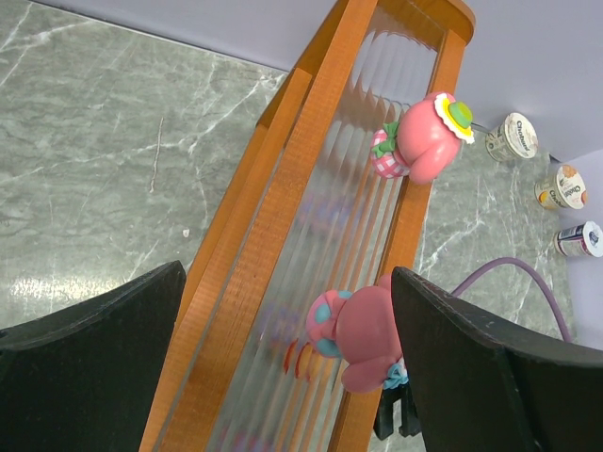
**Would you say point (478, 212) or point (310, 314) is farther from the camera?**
Point (478, 212).

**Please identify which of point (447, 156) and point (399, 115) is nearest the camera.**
Point (447, 156).

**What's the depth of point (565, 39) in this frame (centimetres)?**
~52.5 centimetres.

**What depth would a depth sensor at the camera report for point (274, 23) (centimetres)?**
~51.4 centimetres.

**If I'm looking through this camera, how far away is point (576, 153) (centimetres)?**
~82.0 centimetres.

